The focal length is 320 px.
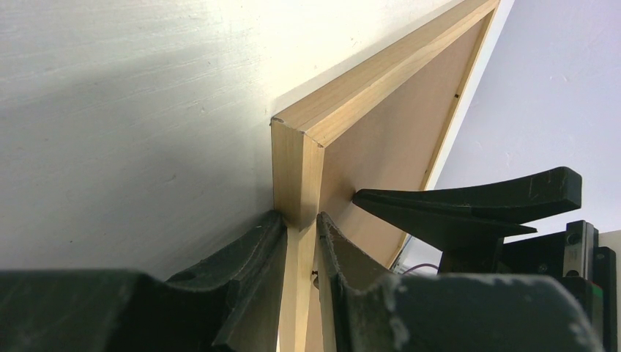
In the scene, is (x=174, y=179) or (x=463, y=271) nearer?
(x=174, y=179)

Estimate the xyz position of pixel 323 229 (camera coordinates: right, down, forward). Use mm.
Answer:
(5, 18, 115)

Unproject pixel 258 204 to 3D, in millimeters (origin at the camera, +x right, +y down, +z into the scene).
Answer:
(-21, 11, 134)

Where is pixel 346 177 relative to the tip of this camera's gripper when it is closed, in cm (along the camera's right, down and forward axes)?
(2.8, -1.8, 4.2)

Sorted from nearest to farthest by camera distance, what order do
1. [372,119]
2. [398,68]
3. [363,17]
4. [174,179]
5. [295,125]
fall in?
[174,179]
[295,125]
[363,17]
[398,68]
[372,119]

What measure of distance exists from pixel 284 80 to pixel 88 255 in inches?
3.12

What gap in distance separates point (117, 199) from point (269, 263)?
0.047m

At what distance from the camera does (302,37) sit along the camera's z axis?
0.110m

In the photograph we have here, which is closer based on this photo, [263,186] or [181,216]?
[181,216]

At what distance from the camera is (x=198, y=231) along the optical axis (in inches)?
4.31

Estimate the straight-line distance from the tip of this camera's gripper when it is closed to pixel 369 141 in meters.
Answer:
0.076

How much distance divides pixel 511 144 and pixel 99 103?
0.769 meters

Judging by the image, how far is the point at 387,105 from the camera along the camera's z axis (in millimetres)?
194

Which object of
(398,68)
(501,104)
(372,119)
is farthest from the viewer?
(501,104)

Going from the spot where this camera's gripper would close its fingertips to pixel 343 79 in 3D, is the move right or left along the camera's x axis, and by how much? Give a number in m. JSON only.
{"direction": "right", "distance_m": 0.021}

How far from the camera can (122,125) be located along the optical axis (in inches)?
2.79

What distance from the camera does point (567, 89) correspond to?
0.569 m

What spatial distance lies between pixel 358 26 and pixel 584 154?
0.684 metres

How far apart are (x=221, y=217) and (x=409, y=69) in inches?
5.17

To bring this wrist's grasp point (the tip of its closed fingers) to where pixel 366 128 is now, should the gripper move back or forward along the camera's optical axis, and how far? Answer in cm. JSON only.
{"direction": "forward", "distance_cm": 3.3}

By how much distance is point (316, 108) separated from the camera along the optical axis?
0.124 m

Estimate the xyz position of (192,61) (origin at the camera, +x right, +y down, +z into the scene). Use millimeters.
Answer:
(-29, -29, 79)

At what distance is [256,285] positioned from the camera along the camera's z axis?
0.271ft

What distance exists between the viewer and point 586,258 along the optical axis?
145mm

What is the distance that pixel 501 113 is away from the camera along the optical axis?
25.51 inches

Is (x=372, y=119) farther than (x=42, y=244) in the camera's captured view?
Yes

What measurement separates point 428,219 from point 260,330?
14.6 centimetres
